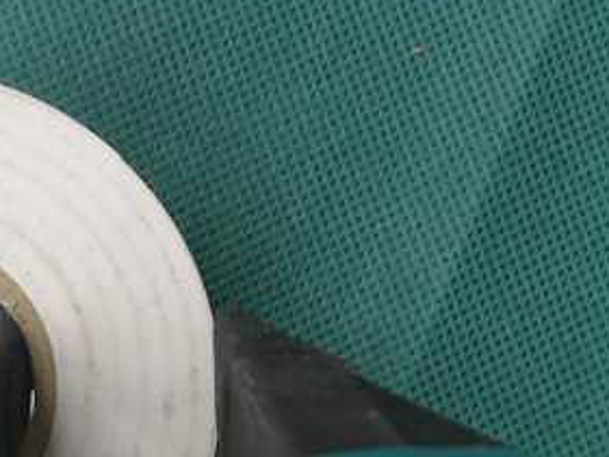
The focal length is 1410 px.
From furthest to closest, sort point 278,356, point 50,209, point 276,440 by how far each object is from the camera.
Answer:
point 50,209 → point 278,356 → point 276,440

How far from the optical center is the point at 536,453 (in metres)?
0.192

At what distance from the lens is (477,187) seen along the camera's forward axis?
0.196 m

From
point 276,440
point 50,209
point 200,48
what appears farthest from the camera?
point 200,48

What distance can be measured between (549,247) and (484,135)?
0.058ft

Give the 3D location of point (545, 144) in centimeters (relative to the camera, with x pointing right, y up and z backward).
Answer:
(3.3, 1.1, -19.9)

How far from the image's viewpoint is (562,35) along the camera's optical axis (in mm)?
201

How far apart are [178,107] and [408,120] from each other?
3.2 cm

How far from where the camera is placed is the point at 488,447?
0.344 feet

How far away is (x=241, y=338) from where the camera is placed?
13.8 centimetres

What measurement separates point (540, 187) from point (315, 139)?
0.104ft

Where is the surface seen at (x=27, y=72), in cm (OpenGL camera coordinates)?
(-3.7, 2.1, -18.6)

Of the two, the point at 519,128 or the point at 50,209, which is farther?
the point at 519,128

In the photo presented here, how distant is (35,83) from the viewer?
0.186 metres

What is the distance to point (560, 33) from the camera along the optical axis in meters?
0.201

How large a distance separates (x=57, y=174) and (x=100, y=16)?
0.043 m

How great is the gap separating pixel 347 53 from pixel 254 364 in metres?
0.077

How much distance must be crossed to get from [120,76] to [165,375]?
5.1 centimetres

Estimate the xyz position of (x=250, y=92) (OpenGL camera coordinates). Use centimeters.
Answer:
(-0.7, 1.8, -19.2)

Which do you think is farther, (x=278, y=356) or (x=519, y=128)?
(x=519, y=128)

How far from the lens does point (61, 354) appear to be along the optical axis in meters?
0.153

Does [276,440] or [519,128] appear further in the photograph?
[519,128]

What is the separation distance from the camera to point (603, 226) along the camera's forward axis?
199 millimetres
